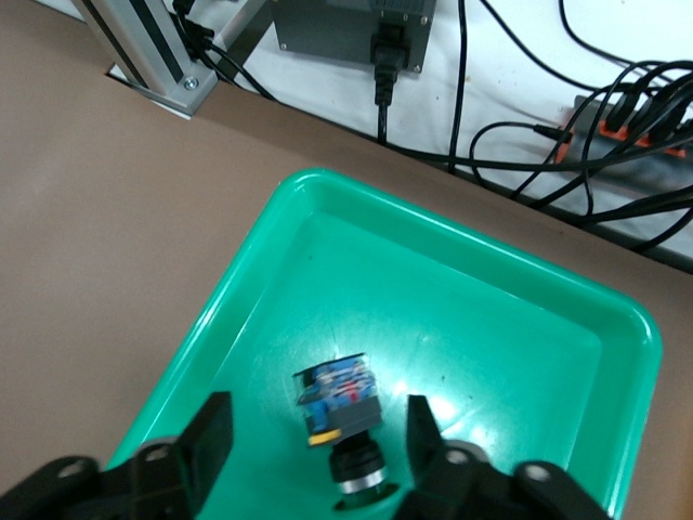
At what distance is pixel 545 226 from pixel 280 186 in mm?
185

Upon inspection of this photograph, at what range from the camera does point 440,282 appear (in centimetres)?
28.1

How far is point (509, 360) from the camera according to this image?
263 millimetres

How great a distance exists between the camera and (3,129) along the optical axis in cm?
33.2

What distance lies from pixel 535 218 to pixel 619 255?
0.199ft

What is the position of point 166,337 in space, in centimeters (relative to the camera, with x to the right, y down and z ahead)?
(-12.0, 5.0, 27.4)

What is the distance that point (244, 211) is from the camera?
0.991 feet

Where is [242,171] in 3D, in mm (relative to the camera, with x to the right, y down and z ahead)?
(-80, -67, 313)

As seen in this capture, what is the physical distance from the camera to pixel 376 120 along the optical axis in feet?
1.072

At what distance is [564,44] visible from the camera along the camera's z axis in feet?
1.144

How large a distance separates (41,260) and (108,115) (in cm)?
12.6

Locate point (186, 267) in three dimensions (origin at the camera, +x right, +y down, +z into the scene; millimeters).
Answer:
(-112, 4, 289)

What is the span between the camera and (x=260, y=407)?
25.8cm

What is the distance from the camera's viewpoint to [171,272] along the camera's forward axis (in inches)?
11.35

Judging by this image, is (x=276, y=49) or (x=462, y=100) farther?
(x=276, y=49)

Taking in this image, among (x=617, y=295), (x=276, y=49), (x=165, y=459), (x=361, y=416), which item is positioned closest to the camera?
(x=165, y=459)

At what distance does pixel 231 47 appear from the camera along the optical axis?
35.5cm

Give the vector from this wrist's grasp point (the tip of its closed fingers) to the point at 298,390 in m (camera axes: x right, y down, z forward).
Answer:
(-0.021, 0.020, 0.096)

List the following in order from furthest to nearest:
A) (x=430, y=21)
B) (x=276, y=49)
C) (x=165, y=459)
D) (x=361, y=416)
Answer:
(x=276, y=49) > (x=430, y=21) > (x=361, y=416) > (x=165, y=459)

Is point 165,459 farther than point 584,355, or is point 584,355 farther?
point 584,355

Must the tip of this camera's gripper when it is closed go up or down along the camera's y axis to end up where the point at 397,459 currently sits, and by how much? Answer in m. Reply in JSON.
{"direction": "down", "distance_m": 0.057}

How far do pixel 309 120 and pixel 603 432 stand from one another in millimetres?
287

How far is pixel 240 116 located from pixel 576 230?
264 mm

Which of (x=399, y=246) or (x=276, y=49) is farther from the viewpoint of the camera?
(x=276, y=49)

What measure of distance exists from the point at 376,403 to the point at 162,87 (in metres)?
0.280

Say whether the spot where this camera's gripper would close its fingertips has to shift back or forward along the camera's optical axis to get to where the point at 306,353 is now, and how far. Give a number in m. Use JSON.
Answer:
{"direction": "forward", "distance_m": 0.104}

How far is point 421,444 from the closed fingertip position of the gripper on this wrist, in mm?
52
